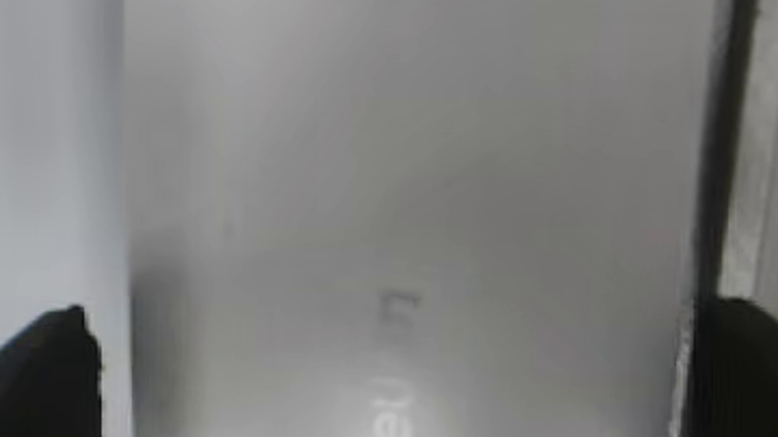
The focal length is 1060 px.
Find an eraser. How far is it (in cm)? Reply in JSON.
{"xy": [418, 234], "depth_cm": 12.1}
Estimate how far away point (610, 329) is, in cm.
12.2
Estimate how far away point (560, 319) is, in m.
0.122
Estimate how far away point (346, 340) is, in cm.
12.4
